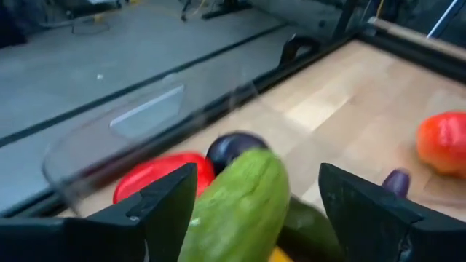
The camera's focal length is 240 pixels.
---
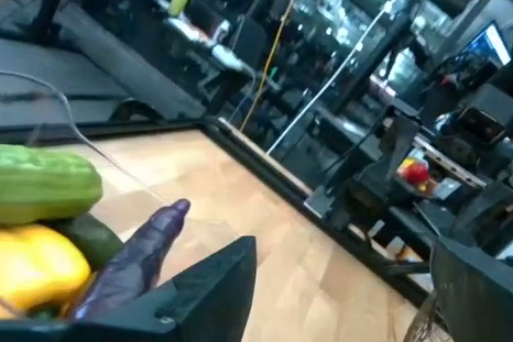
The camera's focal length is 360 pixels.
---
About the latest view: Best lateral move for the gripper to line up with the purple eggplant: left.
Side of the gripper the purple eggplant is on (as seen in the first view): right
